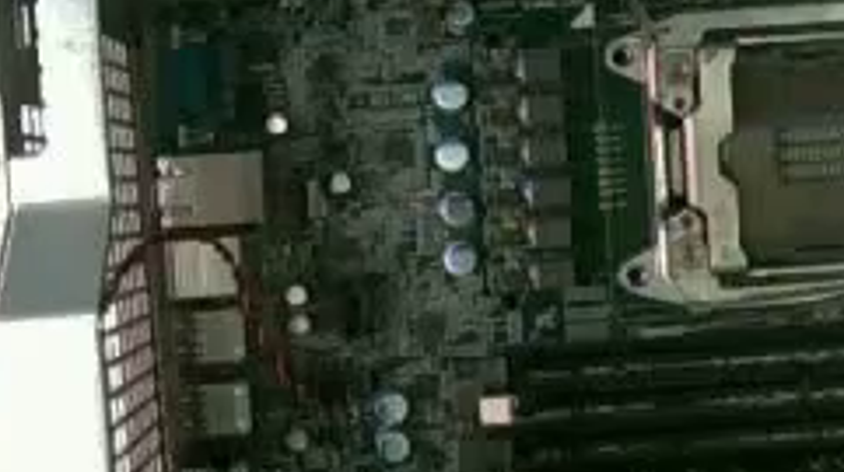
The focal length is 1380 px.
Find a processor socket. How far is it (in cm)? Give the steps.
Location: (814, 131)
Edge pixels: (803, 10), (821, 300)
Size in pixels = √((821 − 803)² + (300 − 10)²) = 291 px
Real size ≈ 7.4 cm
Depth = focal length × real size / size in pixels = 1380 × 7.4 / 291 = 35.1 cm
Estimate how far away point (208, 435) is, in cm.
33.7
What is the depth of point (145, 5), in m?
0.321
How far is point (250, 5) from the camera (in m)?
0.349
